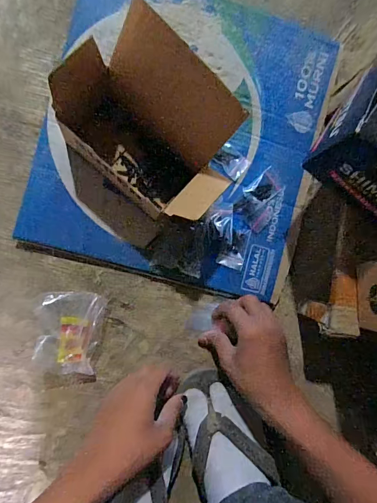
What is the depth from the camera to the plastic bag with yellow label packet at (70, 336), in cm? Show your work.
Opposite edges: (70, 291), (70, 380)
True size parallel to the image plane: about 10.3 cm
Size in pixels = 380 - 291 = 89 px
Focal length: about 350 px
Depth = focal length * true size / size in pixels = 350 * 10.3 / 89 = 40.5 cm
